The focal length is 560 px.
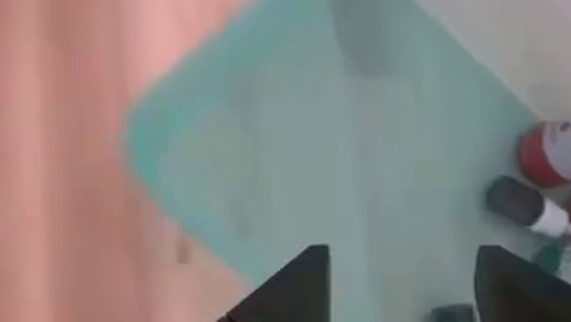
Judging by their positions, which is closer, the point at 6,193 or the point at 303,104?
the point at 6,193

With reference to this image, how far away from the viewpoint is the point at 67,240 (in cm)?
22.2

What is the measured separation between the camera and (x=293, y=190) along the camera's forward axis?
24.8cm

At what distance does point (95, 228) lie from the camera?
225mm

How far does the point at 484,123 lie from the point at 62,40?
20.1cm

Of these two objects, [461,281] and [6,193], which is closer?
[6,193]

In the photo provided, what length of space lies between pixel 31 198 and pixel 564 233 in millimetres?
240

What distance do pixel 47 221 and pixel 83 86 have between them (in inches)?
2.20

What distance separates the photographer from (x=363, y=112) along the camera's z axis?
0.267 m

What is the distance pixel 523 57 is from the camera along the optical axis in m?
0.275

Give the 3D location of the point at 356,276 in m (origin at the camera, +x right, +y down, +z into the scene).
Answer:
(0.032, 0.051, 0.245)

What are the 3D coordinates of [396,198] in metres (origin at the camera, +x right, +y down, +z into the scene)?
(0.053, 0.018, 0.260)

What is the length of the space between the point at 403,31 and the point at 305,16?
53mm

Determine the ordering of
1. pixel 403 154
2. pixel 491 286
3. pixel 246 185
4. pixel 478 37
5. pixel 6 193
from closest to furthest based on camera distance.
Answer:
pixel 491 286 < pixel 6 193 < pixel 246 185 < pixel 403 154 < pixel 478 37

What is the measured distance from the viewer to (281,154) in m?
0.251

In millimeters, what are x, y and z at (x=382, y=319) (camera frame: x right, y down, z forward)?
(43, 70, 243)

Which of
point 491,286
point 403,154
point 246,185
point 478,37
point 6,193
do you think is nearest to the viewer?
point 491,286

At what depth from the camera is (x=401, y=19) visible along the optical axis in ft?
0.938

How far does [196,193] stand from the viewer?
23.7 centimetres

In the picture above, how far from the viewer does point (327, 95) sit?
264 millimetres

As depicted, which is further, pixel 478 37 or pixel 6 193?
pixel 478 37

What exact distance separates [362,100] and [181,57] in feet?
0.279

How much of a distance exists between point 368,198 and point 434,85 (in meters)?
0.072
